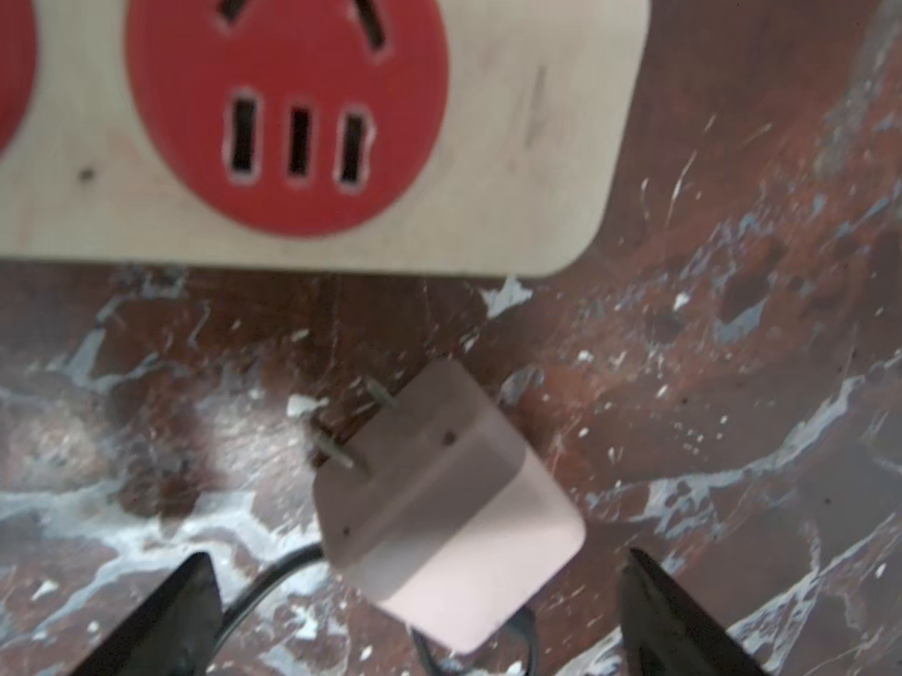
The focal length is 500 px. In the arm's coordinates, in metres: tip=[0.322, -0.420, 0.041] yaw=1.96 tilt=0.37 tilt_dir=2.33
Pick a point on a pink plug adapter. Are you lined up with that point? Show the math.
Pink plug adapter: at (442, 515)
Where the gripper would land: (411, 575)
Gap right in the image ≈ 0.006 m
Gap up in the image ≈ 0.010 m
Image right, in the arm's axes = (cos(yaw), sin(yaw)) = (cos(1.96), sin(1.96)) = (-0.379, 0.925)
Image up, in the arm's axes = (-sin(yaw), cos(yaw)) = (-0.925, -0.379)
Move = gap right · image right + gap up · image up = 0.006 · (-0.379, 0.925) + 0.010 · (-0.925, -0.379) = (-0.012, 0.002) m
Goal = tip + move = (0.322, -0.420) + (-0.012, 0.002) = (0.310, -0.418) m
Distance to move = √((-0.012)² + 0.002²) = 0.012 m
Lined up (within 0.02 m)? 0.012 < 0.02, so yes
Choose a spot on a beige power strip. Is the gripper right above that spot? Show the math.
Beige power strip: at (535, 82)
Where the gripper would land: (411, 575)
Gap right in the image ≈ 0.016 m
Gap up in the image ≈ 0.082 m
Image right, in the arm's axes = (cos(yaw), sin(yaw)) = (cos(1.96), sin(1.96)) = (-0.379, 0.925)
Image up, in the arm's axes = (-sin(yaw), cos(yaw)) = (-0.925, -0.379)
Move = gap right · image right + gap up · image up = 0.016 · (-0.379, 0.925) + 0.082 · (-0.925, -0.379) = (-0.082, -0.016) m
Goal = tip + move = (0.322, -0.420) + (-0.082, -0.016) = (0.240, -0.436) m
Distance to move = √((-0.082)² + (-0.016)²) = 0.084 m
Lined up (within 0.02 m)? 0.084 ≥ 0.02, so no
